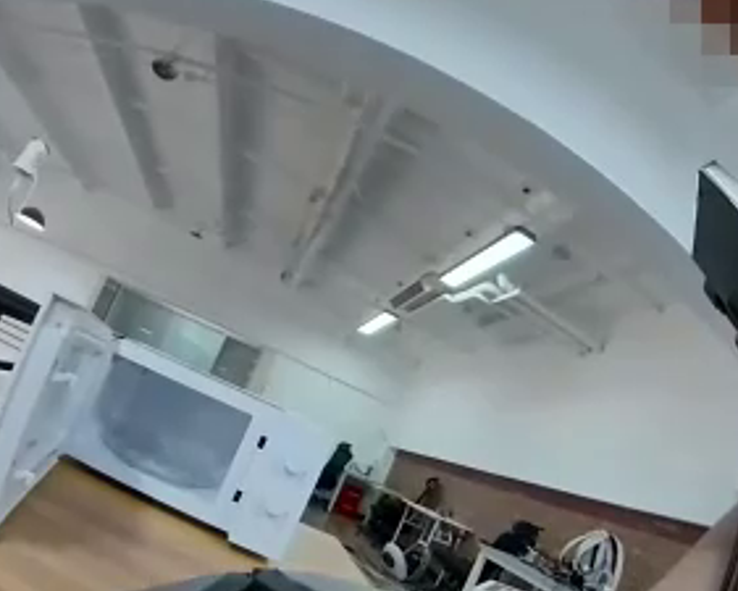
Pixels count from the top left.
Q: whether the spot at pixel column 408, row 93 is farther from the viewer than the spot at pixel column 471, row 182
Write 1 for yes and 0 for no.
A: 0
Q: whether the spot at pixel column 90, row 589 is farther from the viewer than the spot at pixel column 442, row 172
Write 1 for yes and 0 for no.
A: 0
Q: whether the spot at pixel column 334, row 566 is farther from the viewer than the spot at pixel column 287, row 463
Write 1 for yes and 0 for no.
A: 1
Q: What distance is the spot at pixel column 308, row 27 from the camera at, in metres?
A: 1.22 meters.
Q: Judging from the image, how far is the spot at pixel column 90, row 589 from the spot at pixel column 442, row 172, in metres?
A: 3.68 meters.
